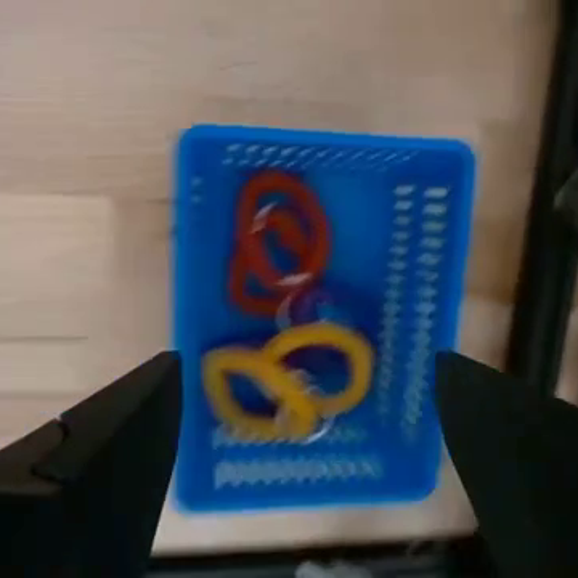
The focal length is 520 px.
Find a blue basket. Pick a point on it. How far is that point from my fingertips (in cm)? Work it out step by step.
Where the fingertips would meet: pixel (316, 374), depth ≈ 10.9 cm
Blue basket: pixel (320, 313), depth ≈ 24.7 cm
Forward = object depth - fingertip depth = 24.7 - 10.9 = 13.8 cm
Right of the fingertips ≈ 1.5 cm
Down from the fingertips ≈ -0.5 cm
Total distance = sqrt(forward^2 + right^2 + down^2) = sqrt(13.8^2 + 1.5^2 + (-0.5)^2) = 13.9 cm
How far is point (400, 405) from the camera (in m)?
0.254
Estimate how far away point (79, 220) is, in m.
0.240
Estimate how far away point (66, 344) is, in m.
0.252
